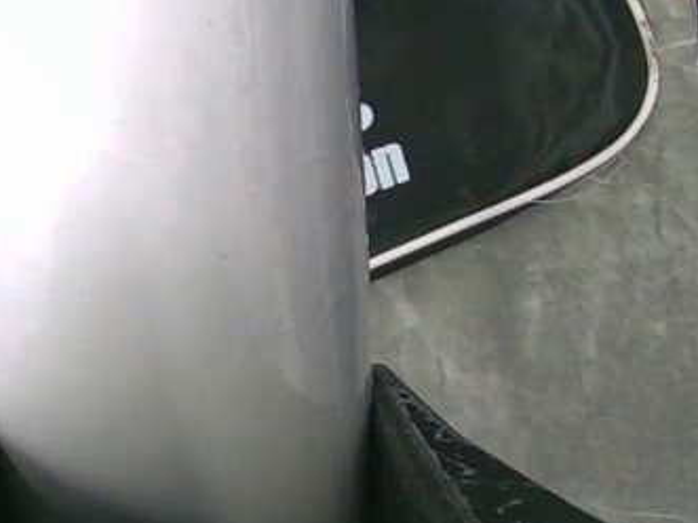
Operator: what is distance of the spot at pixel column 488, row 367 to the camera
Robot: Around 29.3 cm.
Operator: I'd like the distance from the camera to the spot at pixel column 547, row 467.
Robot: Maybe 28.3 cm.
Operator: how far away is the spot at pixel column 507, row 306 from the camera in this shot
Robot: I'd say 29.8 cm.
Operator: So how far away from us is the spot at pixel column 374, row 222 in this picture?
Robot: Looks like 29.6 cm.
